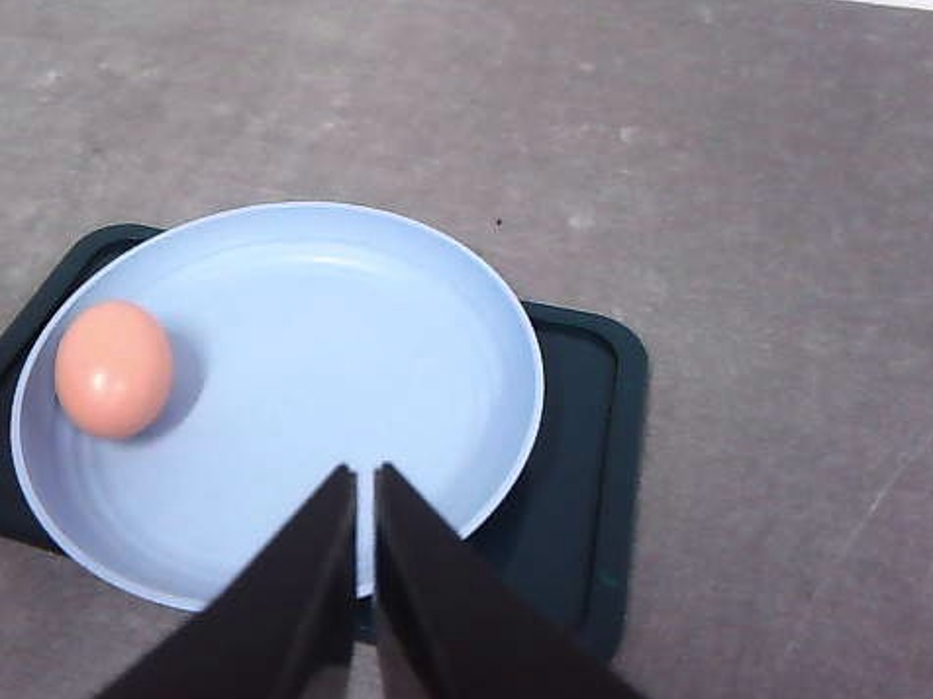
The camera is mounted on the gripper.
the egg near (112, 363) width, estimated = 1.6 in
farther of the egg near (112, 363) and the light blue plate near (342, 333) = the light blue plate
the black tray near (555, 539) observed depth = 12.4 in
